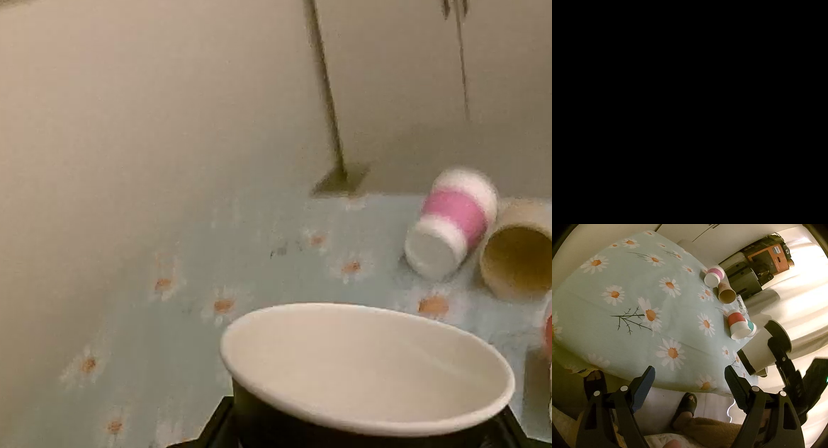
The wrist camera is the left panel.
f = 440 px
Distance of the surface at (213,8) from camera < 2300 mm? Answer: Yes
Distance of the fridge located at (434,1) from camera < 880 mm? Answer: No
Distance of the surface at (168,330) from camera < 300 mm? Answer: No
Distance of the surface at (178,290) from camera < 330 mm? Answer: No
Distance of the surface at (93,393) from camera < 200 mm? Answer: No
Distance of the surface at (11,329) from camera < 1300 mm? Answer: Yes
